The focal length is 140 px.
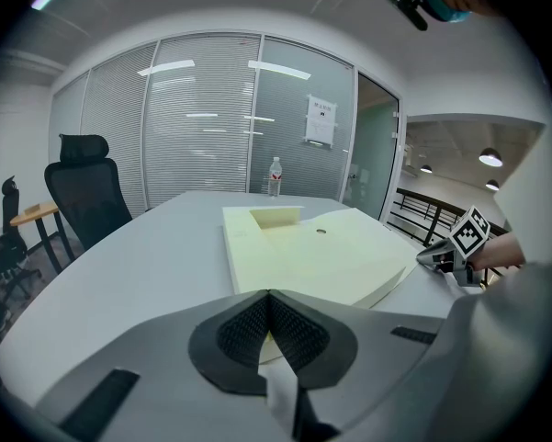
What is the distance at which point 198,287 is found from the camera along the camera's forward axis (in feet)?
0.55

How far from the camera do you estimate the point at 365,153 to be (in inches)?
75.22

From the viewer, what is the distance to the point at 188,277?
0.590 feet

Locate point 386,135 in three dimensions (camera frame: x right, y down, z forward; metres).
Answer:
(1.630, -1.258, 1.556)

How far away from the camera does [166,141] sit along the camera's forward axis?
38.22 inches

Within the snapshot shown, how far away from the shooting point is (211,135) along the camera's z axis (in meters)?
1.06

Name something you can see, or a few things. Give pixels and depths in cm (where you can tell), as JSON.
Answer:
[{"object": "bottle", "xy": [276, 177], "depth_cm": 74.2}, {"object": "office chair", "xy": [88, 190]}]

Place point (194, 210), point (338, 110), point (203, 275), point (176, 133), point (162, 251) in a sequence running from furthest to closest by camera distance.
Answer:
point (338, 110) → point (176, 133) → point (194, 210) → point (162, 251) → point (203, 275)

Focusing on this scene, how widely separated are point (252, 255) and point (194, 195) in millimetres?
692

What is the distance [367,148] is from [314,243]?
7.818 ft

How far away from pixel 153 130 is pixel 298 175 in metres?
1.51

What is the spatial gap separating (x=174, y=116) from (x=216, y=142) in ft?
1.61

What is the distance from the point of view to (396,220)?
69.39 inches

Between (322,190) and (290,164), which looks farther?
(322,190)

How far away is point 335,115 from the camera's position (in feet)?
3.98

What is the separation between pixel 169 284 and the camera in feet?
0.52

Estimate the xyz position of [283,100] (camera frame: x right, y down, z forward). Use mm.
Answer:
(81, -1142, 1074)

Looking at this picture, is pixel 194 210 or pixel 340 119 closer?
pixel 194 210
